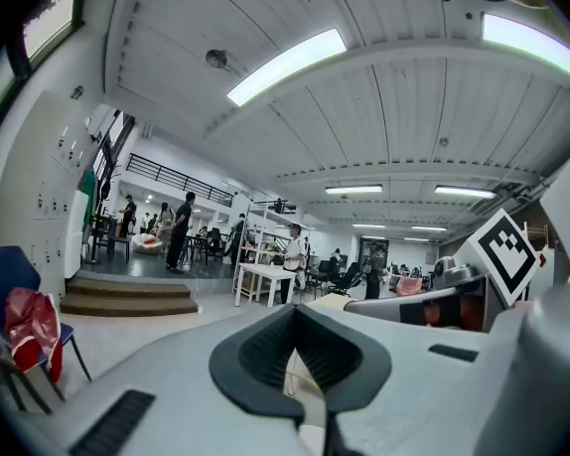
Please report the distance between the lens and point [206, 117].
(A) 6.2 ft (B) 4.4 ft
A
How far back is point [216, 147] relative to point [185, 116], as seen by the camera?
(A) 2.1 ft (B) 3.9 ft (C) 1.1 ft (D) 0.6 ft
A
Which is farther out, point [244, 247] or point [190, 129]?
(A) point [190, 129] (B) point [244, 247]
B
